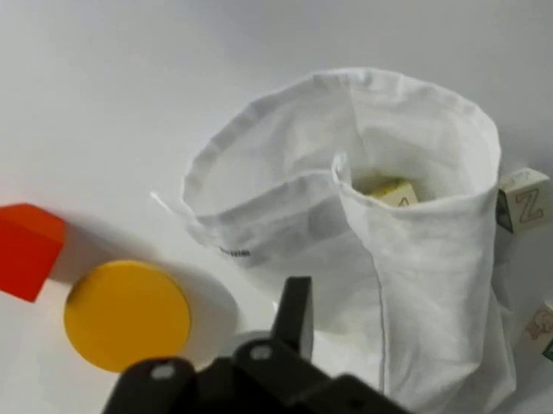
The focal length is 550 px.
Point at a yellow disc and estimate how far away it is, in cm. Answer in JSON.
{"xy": [127, 314], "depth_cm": 32.7}
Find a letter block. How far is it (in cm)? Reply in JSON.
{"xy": [398, 194], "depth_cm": 31.8}
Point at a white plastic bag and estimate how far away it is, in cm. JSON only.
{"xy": [430, 273], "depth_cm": 27.5}
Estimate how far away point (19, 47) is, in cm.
29.3
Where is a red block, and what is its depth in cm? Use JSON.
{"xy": [11, 249], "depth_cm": 29.2}
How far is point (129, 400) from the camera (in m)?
0.10
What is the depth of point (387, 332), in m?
0.31
